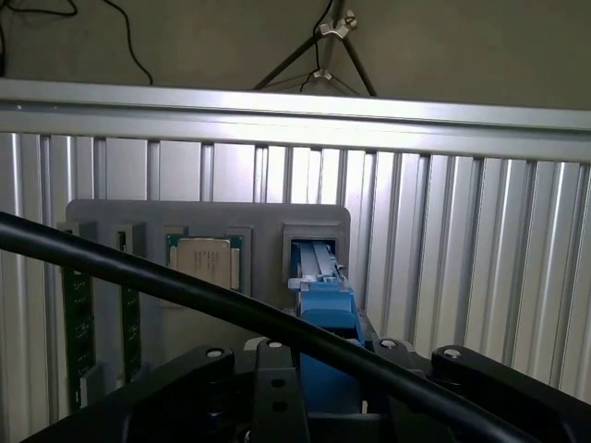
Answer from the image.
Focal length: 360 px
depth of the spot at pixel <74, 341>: 25.4 centimetres
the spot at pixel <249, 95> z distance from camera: 26.0 centimetres
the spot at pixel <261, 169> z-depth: 26.7 centimetres
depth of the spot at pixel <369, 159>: 26.8 centimetres
